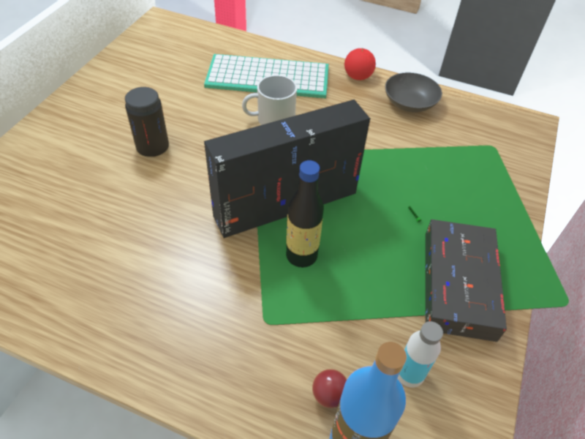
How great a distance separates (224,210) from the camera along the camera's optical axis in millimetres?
950

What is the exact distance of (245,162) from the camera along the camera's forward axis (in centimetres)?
88.4

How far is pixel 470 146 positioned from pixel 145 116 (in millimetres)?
715

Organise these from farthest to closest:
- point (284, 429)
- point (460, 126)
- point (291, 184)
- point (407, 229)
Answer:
point (460, 126) → point (407, 229) → point (291, 184) → point (284, 429)

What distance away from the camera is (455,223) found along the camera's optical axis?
996mm

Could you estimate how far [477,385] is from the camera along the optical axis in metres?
0.849

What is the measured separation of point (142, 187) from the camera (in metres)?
1.089

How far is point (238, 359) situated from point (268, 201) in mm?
294

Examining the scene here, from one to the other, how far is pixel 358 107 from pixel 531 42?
172.5 cm

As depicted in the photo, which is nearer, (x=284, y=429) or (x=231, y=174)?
(x=284, y=429)

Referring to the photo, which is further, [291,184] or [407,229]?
[407,229]

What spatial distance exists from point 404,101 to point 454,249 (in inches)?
19.02

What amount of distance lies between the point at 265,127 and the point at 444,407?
0.541m

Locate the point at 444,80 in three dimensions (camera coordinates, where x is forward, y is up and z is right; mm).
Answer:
(2580, 679, 740)

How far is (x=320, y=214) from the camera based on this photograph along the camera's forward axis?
0.877 metres

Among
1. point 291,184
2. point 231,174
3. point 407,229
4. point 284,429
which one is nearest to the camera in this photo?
point 284,429

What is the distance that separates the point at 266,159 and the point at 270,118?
1.040 ft

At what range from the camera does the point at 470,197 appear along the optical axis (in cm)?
110.3

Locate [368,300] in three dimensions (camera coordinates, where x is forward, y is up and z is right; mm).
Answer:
(938, -143, 135)

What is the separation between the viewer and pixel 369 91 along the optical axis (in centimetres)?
132.2

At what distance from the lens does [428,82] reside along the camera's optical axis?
4.280 ft

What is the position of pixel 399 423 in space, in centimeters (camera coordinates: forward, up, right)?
(80.7, -31.0, 16.3)

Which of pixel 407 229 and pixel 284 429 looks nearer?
pixel 284 429
